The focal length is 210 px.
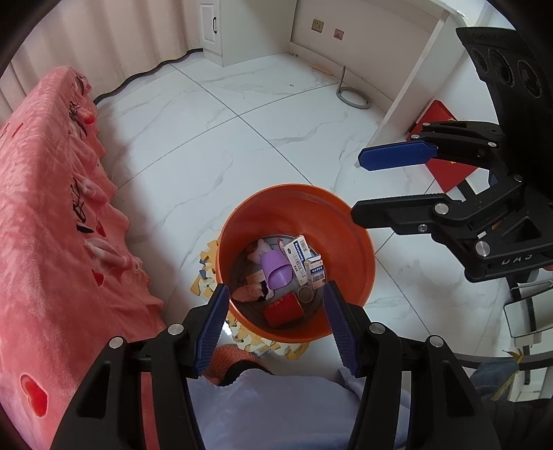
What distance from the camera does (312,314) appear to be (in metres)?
0.487

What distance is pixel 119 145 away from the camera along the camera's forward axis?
0.730 meters

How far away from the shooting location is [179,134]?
0.769m

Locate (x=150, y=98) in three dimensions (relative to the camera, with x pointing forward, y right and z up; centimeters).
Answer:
(85.4, -69.7, 78.6)

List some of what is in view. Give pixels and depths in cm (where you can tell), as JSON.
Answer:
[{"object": "tape roll", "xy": [306, 294], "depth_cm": 50.8}, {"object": "pink frilled cover", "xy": [52, 208]}, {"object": "orange bucket", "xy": [363, 256], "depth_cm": 31.3}, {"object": "red booklet", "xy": [446, 169], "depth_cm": 73.4}, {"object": "purple cup", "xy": [276, 273], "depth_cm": 49.7}, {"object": "grey ring stand", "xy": [353, 95]}]

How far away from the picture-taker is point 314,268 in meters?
0.491

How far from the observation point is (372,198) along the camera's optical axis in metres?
0.739

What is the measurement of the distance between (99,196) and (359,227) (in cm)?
56.9

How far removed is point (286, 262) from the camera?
19.29 inches

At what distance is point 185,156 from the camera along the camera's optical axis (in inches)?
28.87

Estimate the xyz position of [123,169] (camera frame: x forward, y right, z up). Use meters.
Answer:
(0.691, -0.631, 0.288)

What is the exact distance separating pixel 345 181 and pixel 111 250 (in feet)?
2.504

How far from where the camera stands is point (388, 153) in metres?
0.130

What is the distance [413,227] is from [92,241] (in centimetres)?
44.7

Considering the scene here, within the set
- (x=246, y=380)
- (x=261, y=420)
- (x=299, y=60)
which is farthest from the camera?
(x=299, y=60)

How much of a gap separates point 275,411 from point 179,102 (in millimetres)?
1217

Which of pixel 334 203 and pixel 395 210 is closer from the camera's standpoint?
pixel 395 210

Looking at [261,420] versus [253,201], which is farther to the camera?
[253,201]
